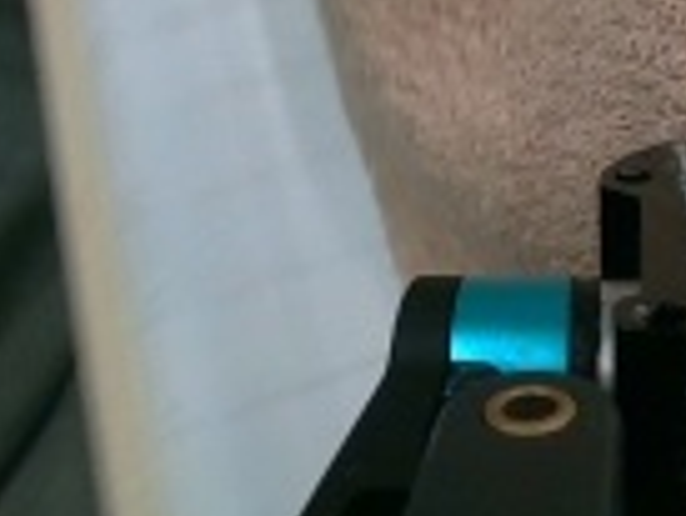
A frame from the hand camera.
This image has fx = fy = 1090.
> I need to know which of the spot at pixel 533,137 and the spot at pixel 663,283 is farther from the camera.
The spot at pixel 533,137
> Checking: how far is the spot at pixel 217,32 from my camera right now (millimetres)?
211 mm
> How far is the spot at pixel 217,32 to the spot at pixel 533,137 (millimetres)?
93 mm
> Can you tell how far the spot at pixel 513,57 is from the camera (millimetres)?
142 mm
